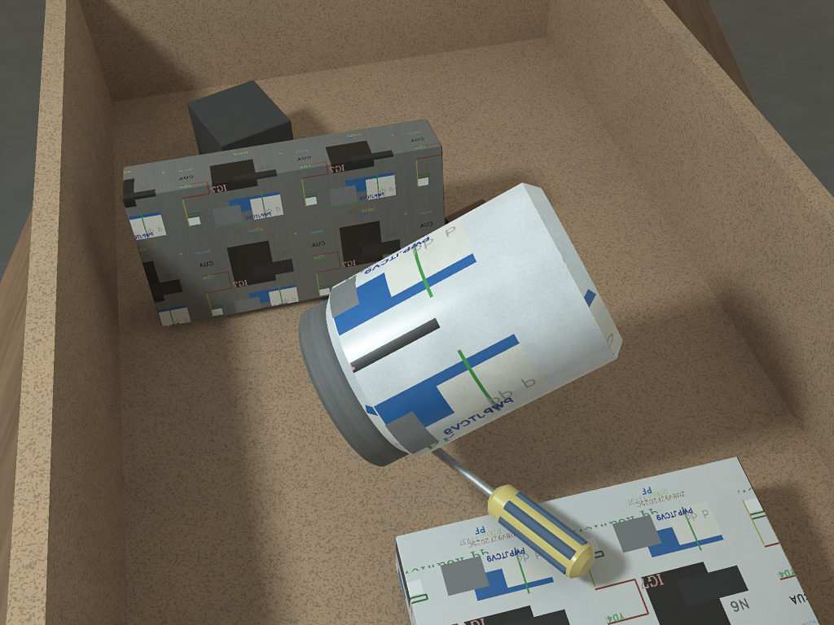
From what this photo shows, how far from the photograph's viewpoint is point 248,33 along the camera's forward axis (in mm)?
702

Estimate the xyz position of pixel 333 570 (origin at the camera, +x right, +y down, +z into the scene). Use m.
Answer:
(-0.042, 0.130, 0.443)

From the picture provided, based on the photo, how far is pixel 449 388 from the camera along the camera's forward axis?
0.36 m

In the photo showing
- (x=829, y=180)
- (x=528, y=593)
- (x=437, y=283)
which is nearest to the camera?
(x=437, y=283)

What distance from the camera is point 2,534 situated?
0.46 metres

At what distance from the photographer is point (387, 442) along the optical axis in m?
0.38

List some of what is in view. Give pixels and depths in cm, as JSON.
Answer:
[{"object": "screwdriver", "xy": [531, 523], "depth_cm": 38.5}, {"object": "box", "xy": [281, 216], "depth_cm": 51.7}]

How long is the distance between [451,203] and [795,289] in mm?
244

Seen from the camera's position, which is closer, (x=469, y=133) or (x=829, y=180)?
(x=469, y=133)

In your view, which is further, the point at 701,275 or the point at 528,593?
the point at 701,275

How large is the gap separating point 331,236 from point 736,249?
0.24 m

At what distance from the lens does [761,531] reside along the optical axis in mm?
406

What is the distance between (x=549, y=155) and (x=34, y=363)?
1.347ft

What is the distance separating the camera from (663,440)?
0.49m

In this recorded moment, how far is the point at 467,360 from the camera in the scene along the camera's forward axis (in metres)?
0.36

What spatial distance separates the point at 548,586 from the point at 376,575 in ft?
0.31

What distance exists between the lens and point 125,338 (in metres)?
0.55

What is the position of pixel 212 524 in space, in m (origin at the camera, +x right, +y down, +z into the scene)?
(-0.107, 0.111, 0.461)
